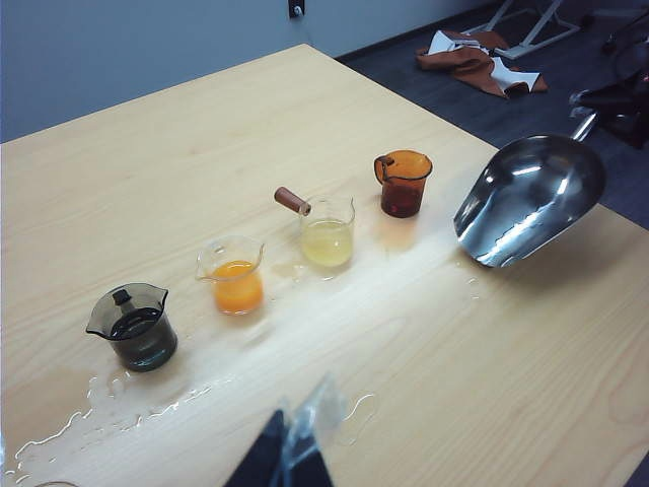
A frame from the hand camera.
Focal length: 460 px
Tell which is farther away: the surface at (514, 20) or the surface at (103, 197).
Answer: surface at (514, 20)
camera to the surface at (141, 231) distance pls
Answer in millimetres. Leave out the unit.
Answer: 542
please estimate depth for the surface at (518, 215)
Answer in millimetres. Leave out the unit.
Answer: 494
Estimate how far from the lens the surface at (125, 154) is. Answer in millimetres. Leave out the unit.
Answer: 648
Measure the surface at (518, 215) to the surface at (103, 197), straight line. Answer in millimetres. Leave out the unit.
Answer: 497
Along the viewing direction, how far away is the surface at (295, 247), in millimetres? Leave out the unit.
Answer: 528
